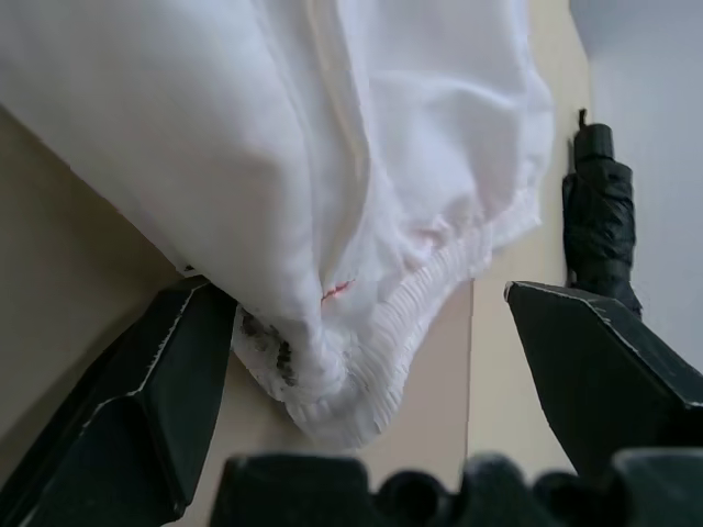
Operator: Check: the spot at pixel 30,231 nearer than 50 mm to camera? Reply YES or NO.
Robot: NO
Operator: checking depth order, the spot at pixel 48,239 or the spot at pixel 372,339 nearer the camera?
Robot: spot at pixel 48,239
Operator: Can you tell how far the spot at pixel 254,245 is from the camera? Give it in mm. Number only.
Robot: 68
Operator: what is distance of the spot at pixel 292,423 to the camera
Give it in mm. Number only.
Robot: 109
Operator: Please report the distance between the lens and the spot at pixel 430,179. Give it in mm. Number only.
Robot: 131
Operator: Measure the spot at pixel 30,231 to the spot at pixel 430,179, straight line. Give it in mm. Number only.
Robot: 100
